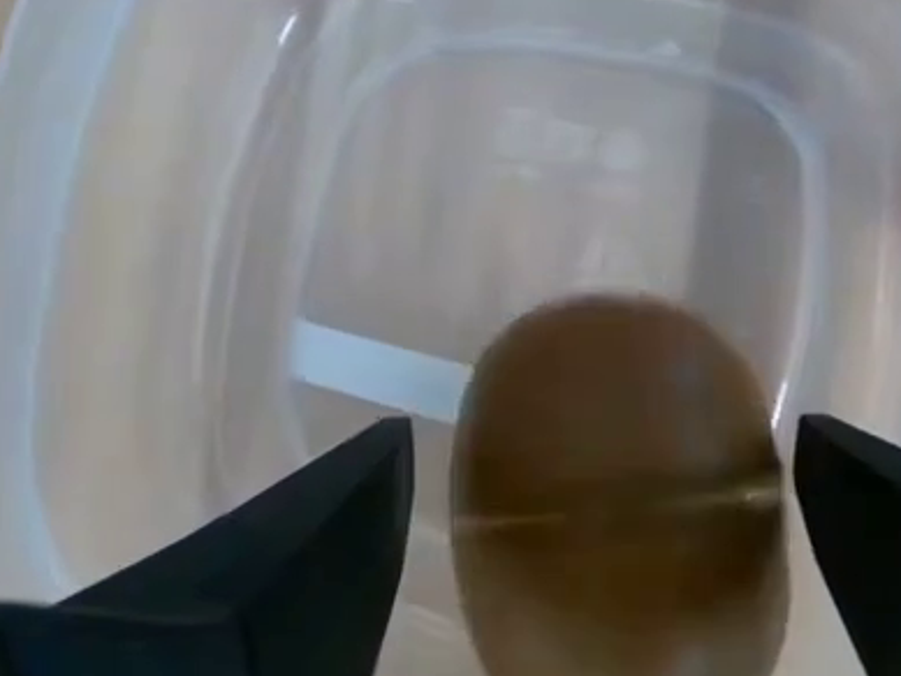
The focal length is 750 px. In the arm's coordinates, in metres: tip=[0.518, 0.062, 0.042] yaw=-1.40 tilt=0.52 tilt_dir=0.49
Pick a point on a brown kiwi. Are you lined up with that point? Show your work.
Brown kiwi: at (617, 540)
Going straight down, the gripper lands at: (612, 448)
Gap right in the picture ≈ 0.001 m
Gap up in the picture ≈ -0.013 m
Picture right, in the arm's axes = (cos(yaw), sin(yaw)) = (cos(-1.40), sin(-1.40)) = (0.170, -0.985)
Picture up, in the arm's axes = (-sin(yaw), cos(yaw)) = (0.985, 0.170)
Move = gap right × picture right + gap up × picture up = 0.001 × (0.170, -0.985) + (-0.013) × (0.985, 0.170) = (-0.013, -0.003) m
Target = tip + move = (0.518, 0.062) + (-0.013, -0.003) = (0.505, 0.059) m
Distance to move = √((-0.013)² + (-0.003)²) = 0.013 m
Lined up (within 0.02 m)? 0.013 < 0.02, so yes
